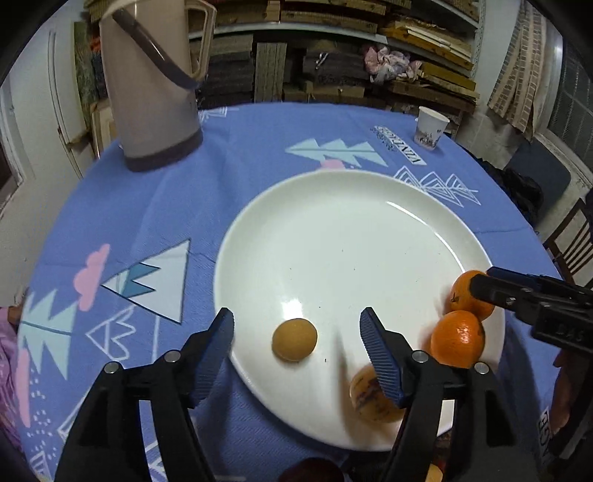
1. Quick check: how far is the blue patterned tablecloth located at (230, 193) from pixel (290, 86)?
Close to 1.376 m.
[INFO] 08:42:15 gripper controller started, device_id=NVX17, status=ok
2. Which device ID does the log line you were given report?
NVX17
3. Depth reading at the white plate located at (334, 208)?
Somewhere near 0.234 m.
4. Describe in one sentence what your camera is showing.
A gripper's open fingers reach over a white plate holding orange and brownish round items on a blue patterned tablecloth, with a beige jug and a paper cup standing behind it.
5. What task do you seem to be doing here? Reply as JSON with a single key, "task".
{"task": "moving round, fruit-like items onto or off a white plate"}
